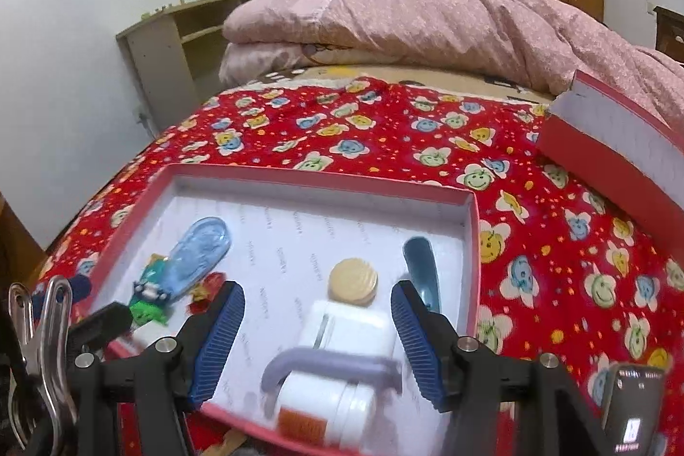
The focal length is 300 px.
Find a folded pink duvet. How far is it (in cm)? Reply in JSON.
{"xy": [415, 15], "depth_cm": 52.7}
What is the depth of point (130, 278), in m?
0.229
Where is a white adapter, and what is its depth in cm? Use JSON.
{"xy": [343, 330], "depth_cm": 15.4}
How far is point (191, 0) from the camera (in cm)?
138.3
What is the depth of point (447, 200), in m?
0.198
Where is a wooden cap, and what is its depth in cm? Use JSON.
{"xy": [353, 278], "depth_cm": 18.4}
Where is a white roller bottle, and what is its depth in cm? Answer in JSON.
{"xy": [334, 397], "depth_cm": 11.7}
